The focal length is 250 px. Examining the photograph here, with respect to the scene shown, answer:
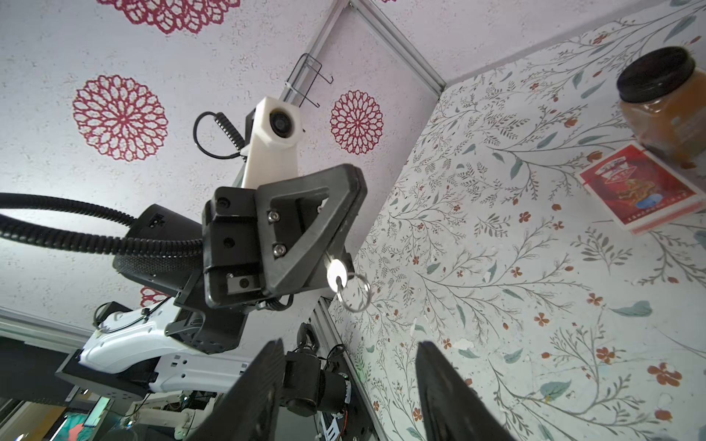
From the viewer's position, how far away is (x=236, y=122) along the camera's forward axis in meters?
0.62

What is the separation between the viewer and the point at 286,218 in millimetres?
160

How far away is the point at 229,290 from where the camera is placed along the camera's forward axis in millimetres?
150

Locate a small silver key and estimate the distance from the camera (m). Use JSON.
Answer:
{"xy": [337, 273], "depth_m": 0.148}

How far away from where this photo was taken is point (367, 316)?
0.55 m

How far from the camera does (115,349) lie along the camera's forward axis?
1.095 ft

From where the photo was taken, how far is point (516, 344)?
29.8 cm

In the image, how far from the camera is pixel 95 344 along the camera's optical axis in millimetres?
343

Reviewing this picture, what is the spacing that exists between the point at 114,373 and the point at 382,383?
414 millimetres

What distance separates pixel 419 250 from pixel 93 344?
1.771 ft

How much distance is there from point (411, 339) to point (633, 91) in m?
0.40

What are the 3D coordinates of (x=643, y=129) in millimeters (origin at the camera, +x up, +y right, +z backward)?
(81, 297, -250)

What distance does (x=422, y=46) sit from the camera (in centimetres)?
70.4

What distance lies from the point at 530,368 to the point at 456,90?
63.0 centimetres

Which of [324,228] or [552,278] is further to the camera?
[552,278]

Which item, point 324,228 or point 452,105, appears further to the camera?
point 452,105

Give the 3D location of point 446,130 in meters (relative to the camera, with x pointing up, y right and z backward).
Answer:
(0.200, 0.242, -0.627)

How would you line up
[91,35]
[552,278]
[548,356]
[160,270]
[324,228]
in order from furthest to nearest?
1. [91,35]
2. [552,278]
3. [548,356]
4. [160,270]
5. [324,228]
